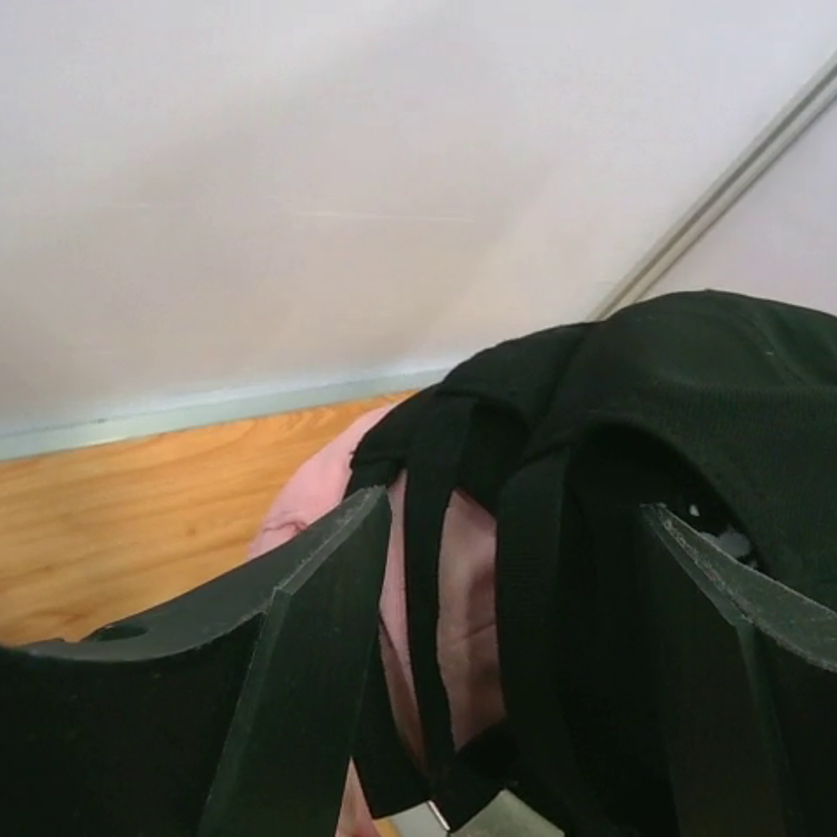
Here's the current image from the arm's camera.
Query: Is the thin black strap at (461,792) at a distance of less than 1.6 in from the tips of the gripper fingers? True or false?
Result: false
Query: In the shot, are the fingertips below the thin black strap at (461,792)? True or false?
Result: false
